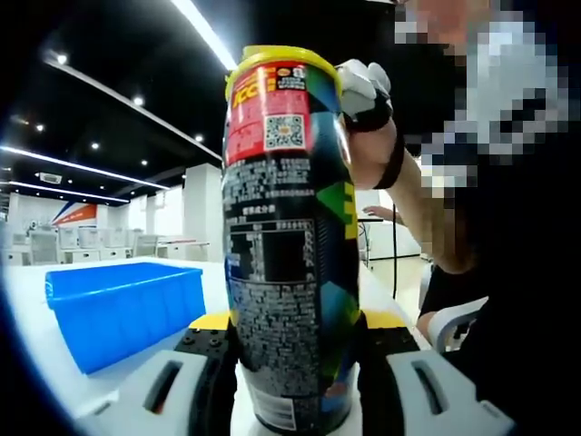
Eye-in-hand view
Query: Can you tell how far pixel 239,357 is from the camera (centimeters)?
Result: 7.6 centimeters
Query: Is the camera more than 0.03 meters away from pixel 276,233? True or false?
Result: true
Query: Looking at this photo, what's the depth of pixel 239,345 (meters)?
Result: 0.074 meters
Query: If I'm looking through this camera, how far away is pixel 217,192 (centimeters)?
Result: 431.1 centimeters
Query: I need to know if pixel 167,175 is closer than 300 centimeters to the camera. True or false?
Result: false
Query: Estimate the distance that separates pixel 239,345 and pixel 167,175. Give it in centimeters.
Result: 573.0 centimeters
